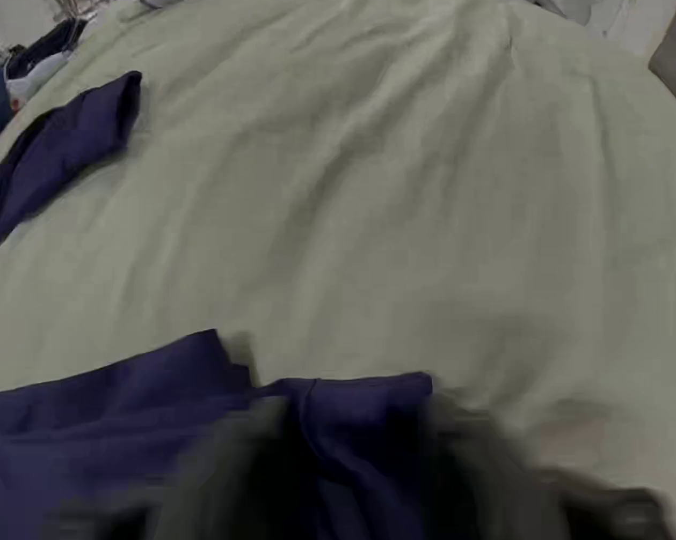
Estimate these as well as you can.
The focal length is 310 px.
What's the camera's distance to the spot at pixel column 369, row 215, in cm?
13.6 cm
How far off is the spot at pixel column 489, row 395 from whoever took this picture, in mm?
105 mm
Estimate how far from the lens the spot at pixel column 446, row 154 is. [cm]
15.0 cm
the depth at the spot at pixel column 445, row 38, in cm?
21.1 cm
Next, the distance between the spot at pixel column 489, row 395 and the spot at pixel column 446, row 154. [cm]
12.1 cm
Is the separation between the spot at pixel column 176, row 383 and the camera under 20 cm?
yes
